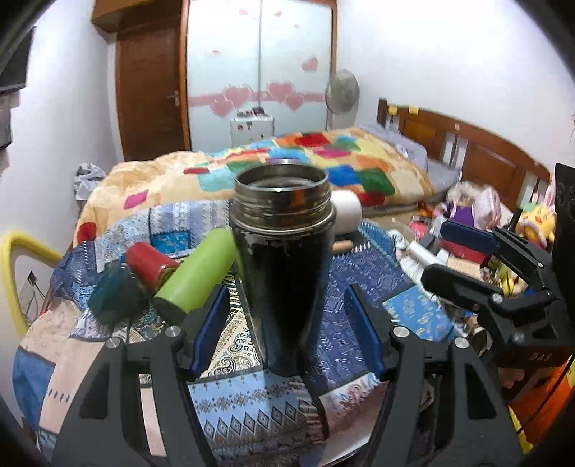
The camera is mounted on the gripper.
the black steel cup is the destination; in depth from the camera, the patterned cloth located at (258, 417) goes closer
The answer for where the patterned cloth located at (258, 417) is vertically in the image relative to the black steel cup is down.
